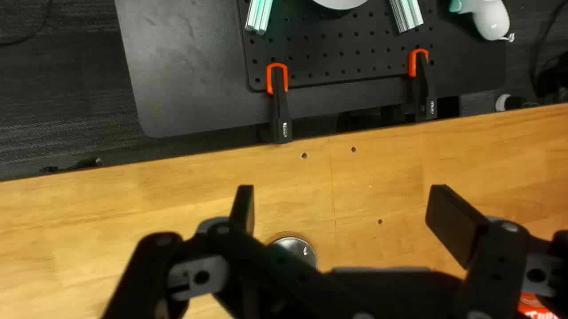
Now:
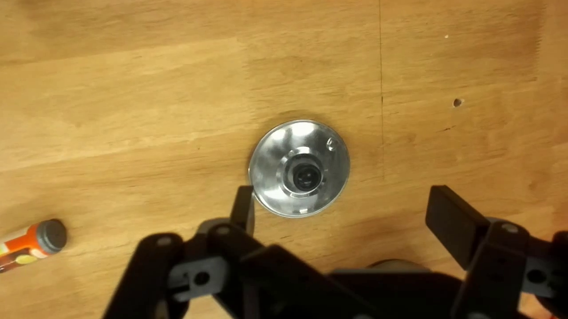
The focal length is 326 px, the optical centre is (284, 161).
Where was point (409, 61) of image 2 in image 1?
[350, 200]
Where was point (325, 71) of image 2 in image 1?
[301, 209]
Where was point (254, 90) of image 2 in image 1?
[261, 221]
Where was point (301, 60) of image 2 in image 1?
[288, 203]
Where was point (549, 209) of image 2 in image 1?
hidden
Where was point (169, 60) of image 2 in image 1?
[215, 207]
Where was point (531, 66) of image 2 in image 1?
[421, 199]
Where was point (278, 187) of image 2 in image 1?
hidden
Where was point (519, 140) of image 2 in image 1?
[420, 241]
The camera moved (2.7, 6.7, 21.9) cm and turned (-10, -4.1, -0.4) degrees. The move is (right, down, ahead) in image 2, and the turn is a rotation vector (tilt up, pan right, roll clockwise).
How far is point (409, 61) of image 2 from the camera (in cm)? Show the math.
In image 1: (350, 200)
Lens distortion: small
Without the rotation = (350, 200) rotated by (10, 4.1, 0.4) degrees = (374, 144)
Parallax in y = 144 - 61 = 83 px
Pixels from centre = 144 - 161 = -17 px
Depth = (focal length * move down - pixels from centre * move ahead) / parallax = (326 * 6.7 - (-17) * 21.9) / 83 = (2184.2 - (-372.3)) / 83 = 2556.5 / 83 = 30.8 cm
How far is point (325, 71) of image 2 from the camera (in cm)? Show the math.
In image 1: (301, 209)
Lens distortion: small
Without the rotation = (301, 209) rotated by (10, 4.1, 0.4) degrees = (324, 152)
Parallax in y = 152 - 71 = 81 px
Pixels from centre = 152 - 161 = -9 px
Depth = (focal length * move down - pixels from centre * move ahead) / parallax = (326 * 6.7 - (-9) * 21.9) / 81 = (2184.2 - (-197.1)) / 81 = 2381.3 / 81 = 29.4 cm
